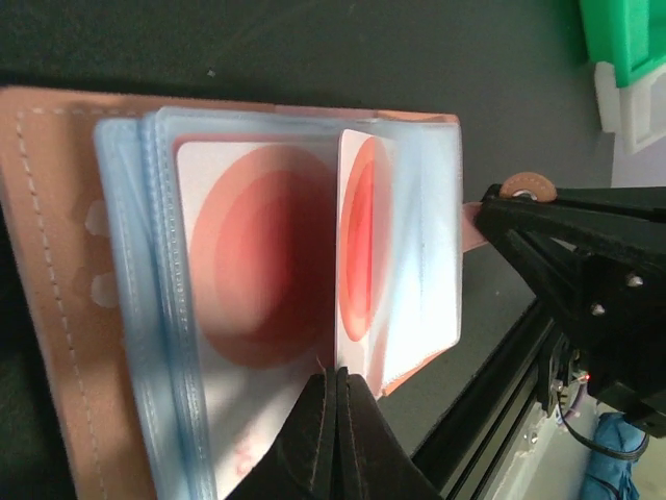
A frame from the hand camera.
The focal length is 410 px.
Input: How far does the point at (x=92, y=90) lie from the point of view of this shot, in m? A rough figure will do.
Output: 0.07 metres
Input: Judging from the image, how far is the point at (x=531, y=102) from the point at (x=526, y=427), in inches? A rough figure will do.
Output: 10 inches
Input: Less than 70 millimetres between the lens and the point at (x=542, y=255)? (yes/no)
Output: No
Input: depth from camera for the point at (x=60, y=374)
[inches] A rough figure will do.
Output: 3 inches
